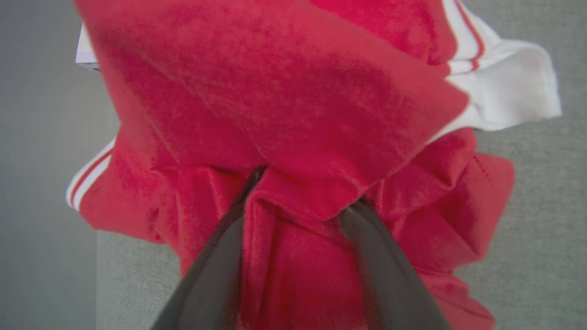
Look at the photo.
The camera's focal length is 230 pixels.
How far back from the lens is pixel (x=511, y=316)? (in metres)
0.088m
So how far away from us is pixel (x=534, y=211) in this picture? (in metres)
0.090m
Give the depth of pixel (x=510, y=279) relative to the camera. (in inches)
3.5in
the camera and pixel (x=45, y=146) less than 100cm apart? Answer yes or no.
yes
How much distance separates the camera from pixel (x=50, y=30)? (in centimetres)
68.2cm
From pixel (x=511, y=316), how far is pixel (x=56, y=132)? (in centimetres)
93.3cm
